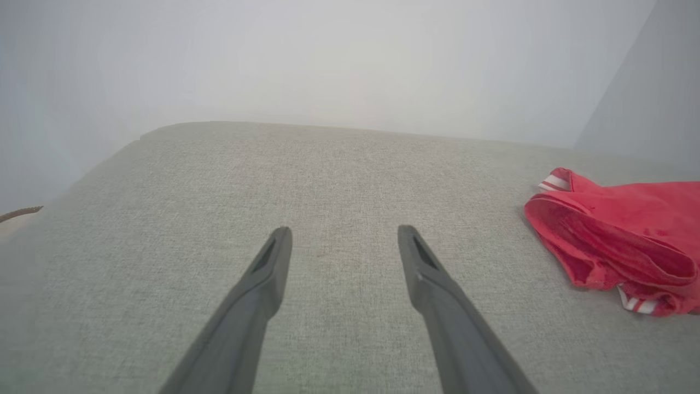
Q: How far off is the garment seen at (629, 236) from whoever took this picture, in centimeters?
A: 20 cm
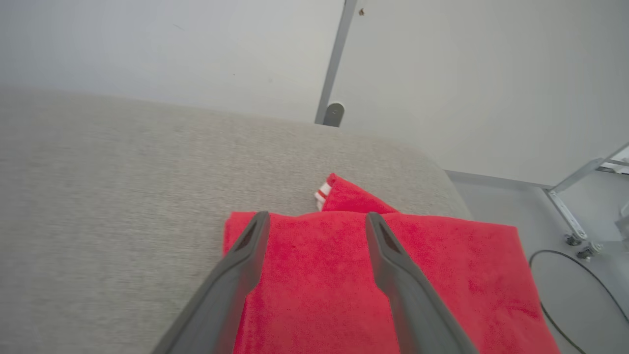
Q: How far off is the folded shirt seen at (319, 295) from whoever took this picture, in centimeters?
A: 16 cm
